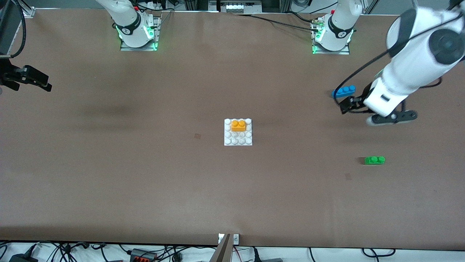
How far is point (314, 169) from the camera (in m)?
1.058
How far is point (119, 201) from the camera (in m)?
1.012
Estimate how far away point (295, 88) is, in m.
1.190
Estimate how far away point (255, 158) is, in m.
1.076
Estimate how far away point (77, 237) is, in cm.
97.0
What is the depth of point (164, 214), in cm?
100.1
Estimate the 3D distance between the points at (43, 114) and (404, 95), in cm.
144.4
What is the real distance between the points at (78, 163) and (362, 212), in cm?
126.0
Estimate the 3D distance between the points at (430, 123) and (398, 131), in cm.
16.0
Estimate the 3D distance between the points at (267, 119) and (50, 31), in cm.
128.4
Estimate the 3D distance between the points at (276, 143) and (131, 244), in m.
0.747
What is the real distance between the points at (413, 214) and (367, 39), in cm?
89.9
